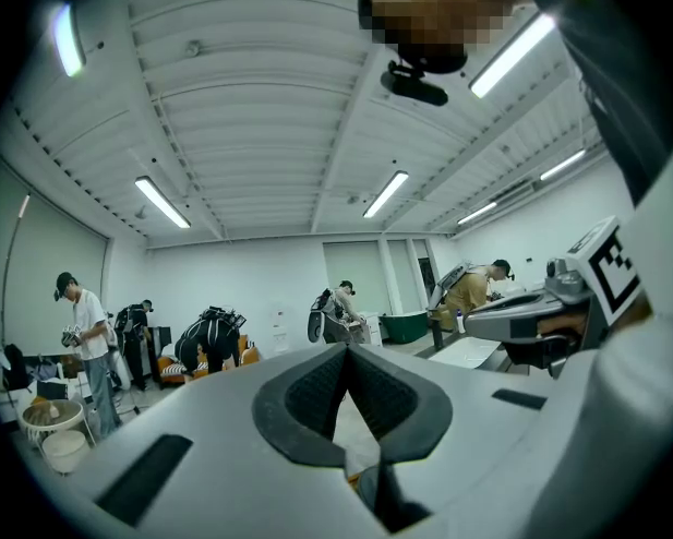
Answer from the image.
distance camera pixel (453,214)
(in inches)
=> 139.9 in
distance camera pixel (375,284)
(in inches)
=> 151.9 in
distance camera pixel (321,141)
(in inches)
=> 60.5 in
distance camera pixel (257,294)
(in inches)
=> 117.2 in
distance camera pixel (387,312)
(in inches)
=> 148.3 in
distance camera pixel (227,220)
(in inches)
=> 105.1 in
